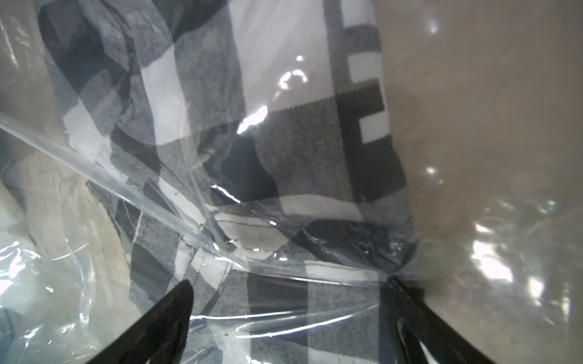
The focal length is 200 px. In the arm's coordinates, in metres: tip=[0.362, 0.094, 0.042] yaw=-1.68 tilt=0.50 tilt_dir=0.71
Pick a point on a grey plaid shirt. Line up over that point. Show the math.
Grey plaid shirt: pixel (300, 158)
Where the gripper would land: (300, 277)
Offset right in the picture ≈ 0.005 m
Offset up in the picture ≈ 0.060 m
Picture right, in the arm's axes = (cos(yaw), sin(yaw)) = (cos(-1.68), sin(-1.68)) = (-0.109, -0.994)
Picture up, in the arm's axes = (-sin(yaw), cos(yaw)) = (0.994, -0.109)
Move = offset right × picture right + offset up × picture up = 0.005 × (-0.109, -0.994) + 0.060 × (0.994, -0.109) = (0.059, -0.012) m
New position = tip + move = (0.362, 0.094) + (0.059, -0.012) = (0.421, 0.082) m
Length of the move = √(0.059² + (-0.012)²) = 0.060 m
Lined up before moving (within 0.02 m)? 0.060 ≥ 0.02, so no
